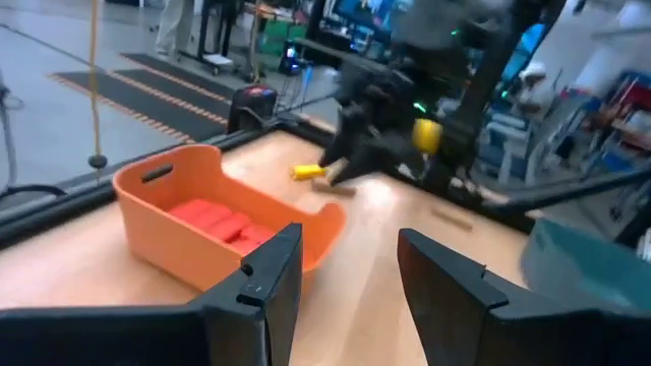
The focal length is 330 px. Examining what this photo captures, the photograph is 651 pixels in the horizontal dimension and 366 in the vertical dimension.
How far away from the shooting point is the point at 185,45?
3988 millimetres

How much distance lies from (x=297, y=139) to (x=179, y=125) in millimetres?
2114

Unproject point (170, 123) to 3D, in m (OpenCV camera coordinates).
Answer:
(-1.205, -0.480, 2.506)

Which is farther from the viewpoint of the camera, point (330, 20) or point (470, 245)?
point (330, 20)

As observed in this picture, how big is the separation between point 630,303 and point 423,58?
0.520 metres

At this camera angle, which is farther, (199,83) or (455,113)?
(199,83)

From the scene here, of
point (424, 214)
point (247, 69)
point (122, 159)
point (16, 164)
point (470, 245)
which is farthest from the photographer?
point (247, 69)

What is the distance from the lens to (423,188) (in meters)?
0.694

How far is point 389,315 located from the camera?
358 mm

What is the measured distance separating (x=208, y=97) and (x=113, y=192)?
3158 millimetres

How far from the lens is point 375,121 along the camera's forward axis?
37.5cm

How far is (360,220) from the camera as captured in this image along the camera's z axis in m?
0.516

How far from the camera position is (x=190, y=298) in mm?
300

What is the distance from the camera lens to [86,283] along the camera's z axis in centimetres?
28.1

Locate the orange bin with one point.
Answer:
(153, 203)

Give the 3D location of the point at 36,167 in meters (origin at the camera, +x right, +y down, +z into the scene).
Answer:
(-1.469, -0.096, 1.639)

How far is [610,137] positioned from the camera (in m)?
3.784

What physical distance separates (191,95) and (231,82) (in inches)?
32.44
